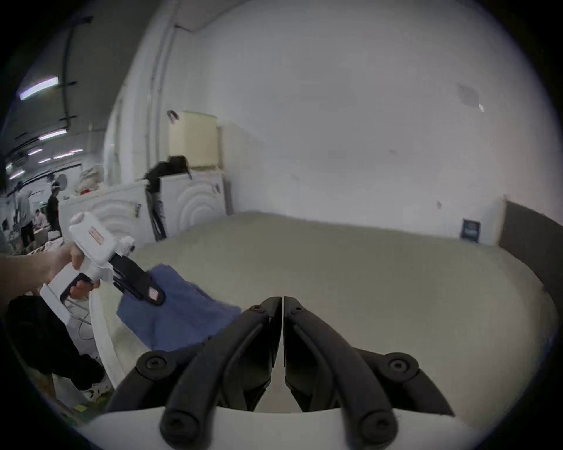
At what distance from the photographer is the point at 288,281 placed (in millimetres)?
445

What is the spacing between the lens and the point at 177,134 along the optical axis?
0.967 m

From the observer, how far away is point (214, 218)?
4.026 feet

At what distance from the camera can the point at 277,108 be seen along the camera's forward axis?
100.7 cm

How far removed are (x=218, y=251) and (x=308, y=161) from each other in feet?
2.588

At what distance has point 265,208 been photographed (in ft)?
4.237

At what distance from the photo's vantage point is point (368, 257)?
0.553m

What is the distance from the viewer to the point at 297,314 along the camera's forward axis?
0.268ft

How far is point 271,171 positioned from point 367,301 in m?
1.053

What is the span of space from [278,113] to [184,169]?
76.3 cm

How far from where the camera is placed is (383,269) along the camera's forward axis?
47.1 centimetres

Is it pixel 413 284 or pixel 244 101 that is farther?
pixel 244 101

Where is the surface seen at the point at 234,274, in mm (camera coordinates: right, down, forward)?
(-142, 151, 479)

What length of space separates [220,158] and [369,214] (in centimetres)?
129.6

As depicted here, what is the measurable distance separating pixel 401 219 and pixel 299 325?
42.05 inches

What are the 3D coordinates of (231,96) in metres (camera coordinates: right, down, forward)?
(-0.442, -1.128, 1.135)

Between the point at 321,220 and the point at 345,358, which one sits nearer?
the point at 345,358

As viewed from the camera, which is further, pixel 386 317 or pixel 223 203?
pixel 223 203

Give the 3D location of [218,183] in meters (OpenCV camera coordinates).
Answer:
(-0.495, -0.328, 1.230)

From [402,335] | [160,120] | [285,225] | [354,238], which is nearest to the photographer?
[402,335]

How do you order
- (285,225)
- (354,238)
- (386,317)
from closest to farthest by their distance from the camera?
(386,317) < (354,238) < (285,225)

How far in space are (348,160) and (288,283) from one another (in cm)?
83.1

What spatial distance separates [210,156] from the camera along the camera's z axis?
47.70 inches
